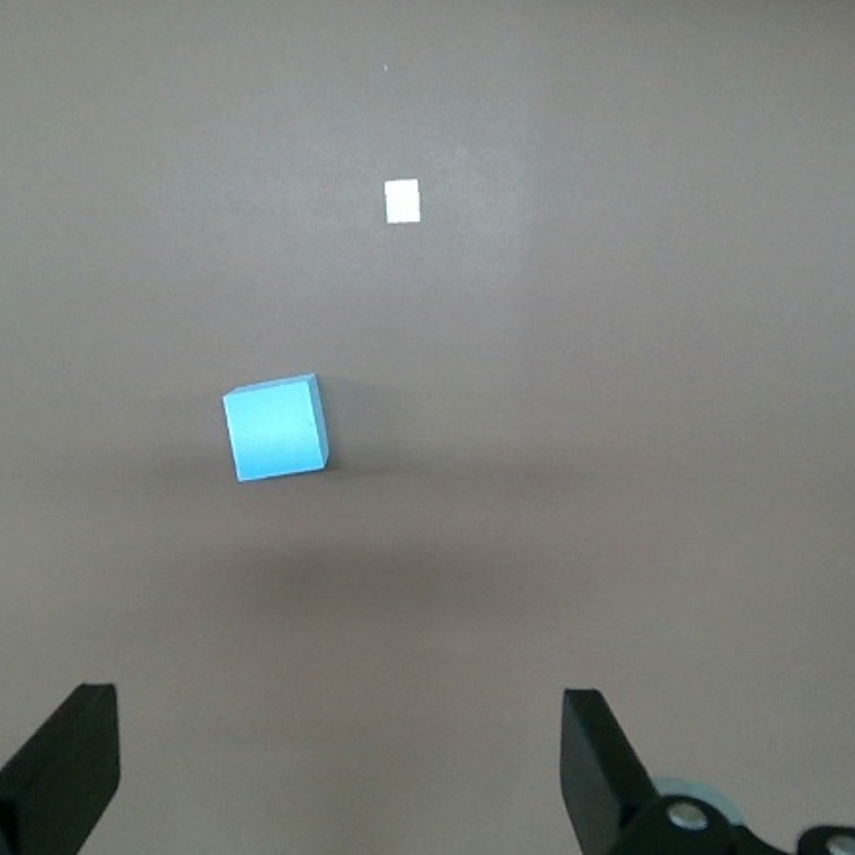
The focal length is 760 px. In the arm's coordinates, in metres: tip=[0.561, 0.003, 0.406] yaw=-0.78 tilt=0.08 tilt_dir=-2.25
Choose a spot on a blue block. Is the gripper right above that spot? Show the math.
Blue block: pixel (274, 418)
Spot straight below the gripper: (372, 407)
Error right in the picture ≈ -0.067 m
Error up in the picture ≈ 0.001 m
Picture right, in the arm's axes = (cos(yaw), sin(yaw)) = (cos(-0.78), sin(-0.78)) = (0.711, -0.703)
Picture up, in the arm's axes = (-sin(yaw), cos(yaw)) = (0.703, 0.711)
Move = error right × picture right + error up × picture up = -0.067 × (0.711, -0.703) + 0.001 × (0.703, 0.711) = (-0.047, 0.048) m
Target = tip + move = (0.561, 0.003) + (-0.047, 0.048) = (0.514, 0.051) m
Distance to move = √((-0.047)² + 0.048²) = 0.067 m
Lined up (within 0.02 m)? 0.067 ≥ 0.02, so no
